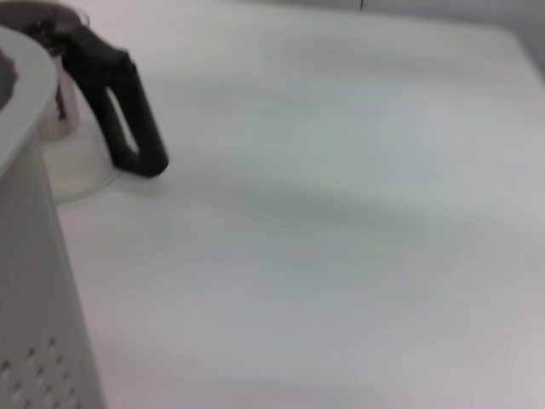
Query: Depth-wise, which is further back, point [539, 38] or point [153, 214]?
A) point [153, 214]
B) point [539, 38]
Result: B)
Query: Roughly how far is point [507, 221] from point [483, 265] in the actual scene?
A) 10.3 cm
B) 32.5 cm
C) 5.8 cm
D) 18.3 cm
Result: C)
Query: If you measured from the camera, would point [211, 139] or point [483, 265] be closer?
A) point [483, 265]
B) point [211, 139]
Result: A)
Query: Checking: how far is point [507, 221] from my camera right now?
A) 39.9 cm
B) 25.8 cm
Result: A)
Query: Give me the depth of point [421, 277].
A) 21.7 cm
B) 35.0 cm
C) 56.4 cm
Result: B)
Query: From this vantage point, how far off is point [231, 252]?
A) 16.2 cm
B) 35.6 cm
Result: B)
